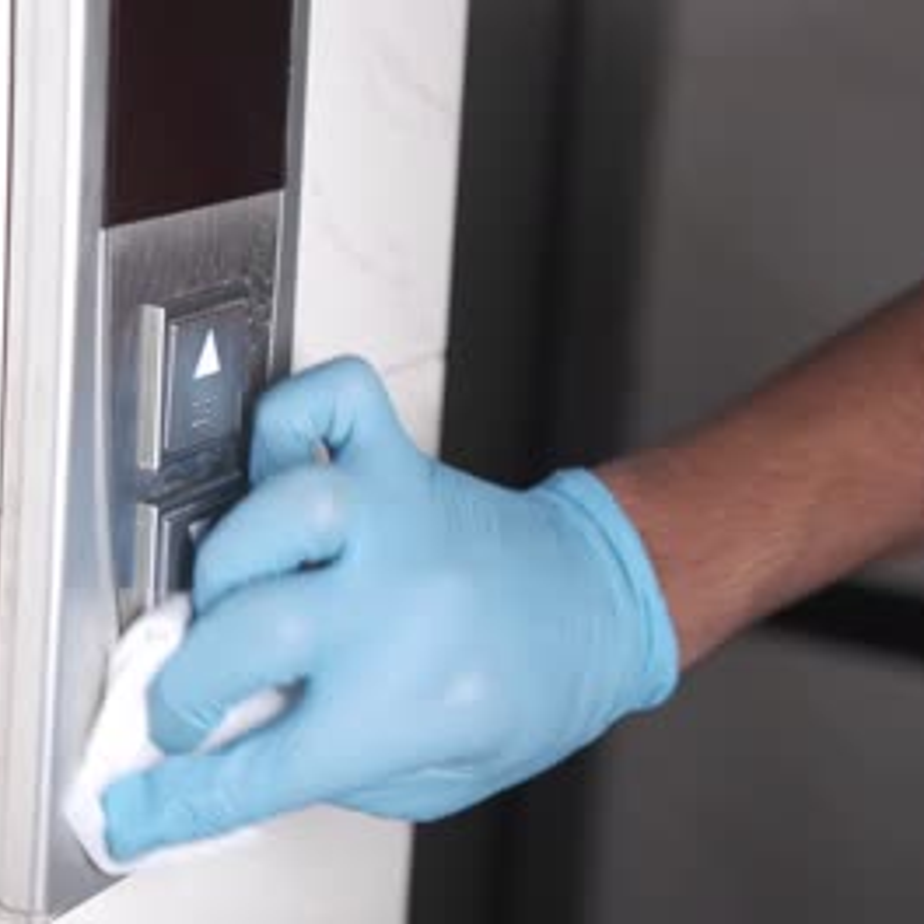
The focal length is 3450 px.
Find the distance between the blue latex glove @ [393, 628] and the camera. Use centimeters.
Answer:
101
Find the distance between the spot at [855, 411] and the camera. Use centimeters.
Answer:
115
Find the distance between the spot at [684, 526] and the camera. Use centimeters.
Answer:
111
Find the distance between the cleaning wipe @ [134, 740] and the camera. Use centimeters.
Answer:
100
